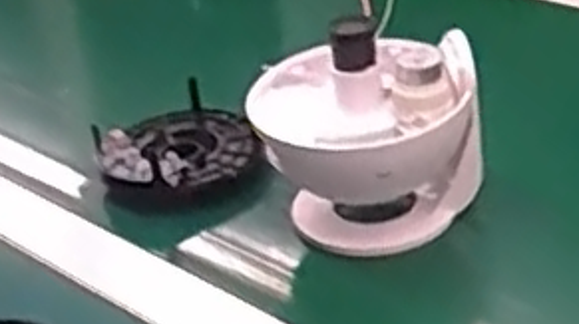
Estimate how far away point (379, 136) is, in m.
0.584
